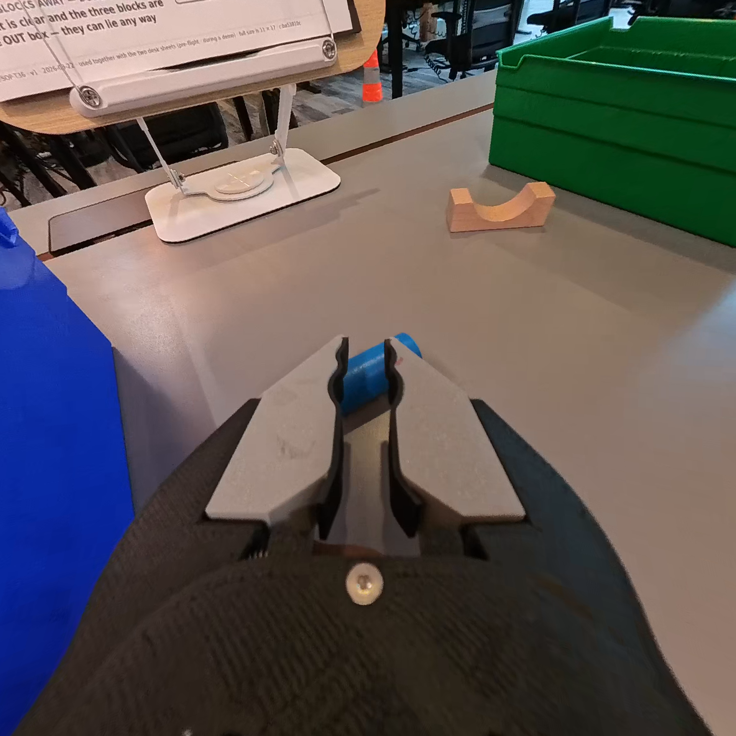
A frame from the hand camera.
How far does the camera sit from the surface at (299, 250)? Round it.
=> roughly 31 cm
If I'm looking through this camera, how far away is the surface at (487, 357)? Round it.
=> roughly 22 cm
Which is at less depth: the surface at (43, 435) or the surface at (365, 234)?
=> the surface at (43, 435)
